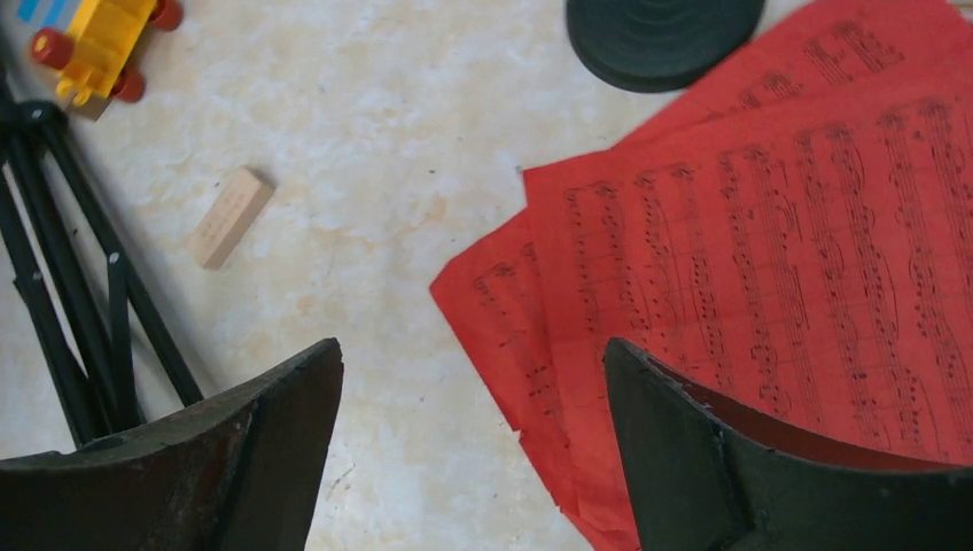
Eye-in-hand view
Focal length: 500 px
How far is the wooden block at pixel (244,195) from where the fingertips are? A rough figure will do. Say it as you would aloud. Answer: Twenty-six centimetres
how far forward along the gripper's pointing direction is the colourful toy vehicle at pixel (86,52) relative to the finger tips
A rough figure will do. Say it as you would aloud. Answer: Twenty-eight centimetres
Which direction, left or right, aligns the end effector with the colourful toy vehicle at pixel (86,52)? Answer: Left
